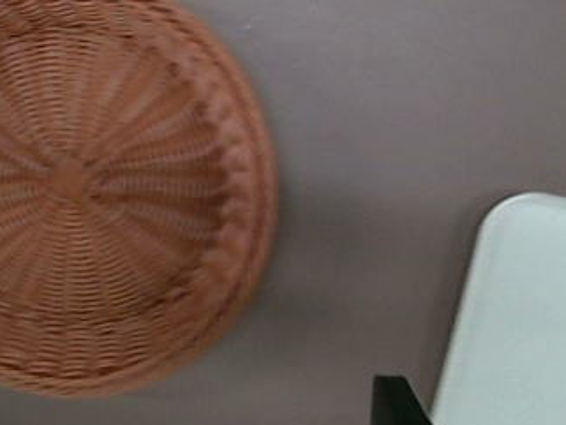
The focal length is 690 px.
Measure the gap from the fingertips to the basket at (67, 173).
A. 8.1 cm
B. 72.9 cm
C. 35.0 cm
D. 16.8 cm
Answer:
C.
